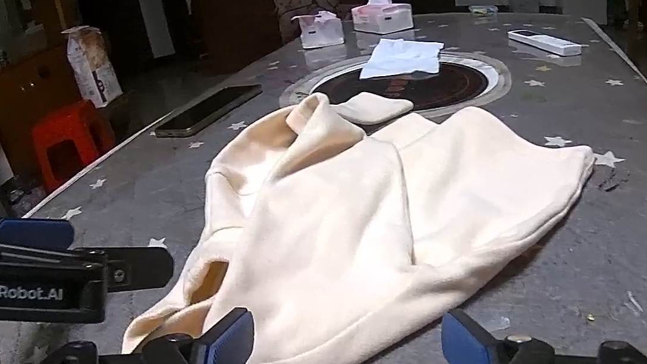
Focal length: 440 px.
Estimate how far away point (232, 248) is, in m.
0.222
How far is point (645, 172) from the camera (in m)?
0.299
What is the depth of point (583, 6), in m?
3.598
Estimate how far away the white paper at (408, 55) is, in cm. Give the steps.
Actual span: about 11.0 cm
Edges: (369, 59), (439, 53)
Apparent span = sqrt((439 - 369)^2 + (59 - 53)^2) = 70 px
Depth = focal length * actual span / apparent span = 440 * 11.0 / 70 = 69.1 cm
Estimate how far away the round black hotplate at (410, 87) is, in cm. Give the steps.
Actual span: about 22.7 cm
Edges: (318, 92), (489, 83)
Apparent span = sqrt((489 - 318)^2 + (92 - 83)^2) = 171 px
Depth = focal length * actual span / apparent span = 440 * 22.7 / 171 = 58.4 cm
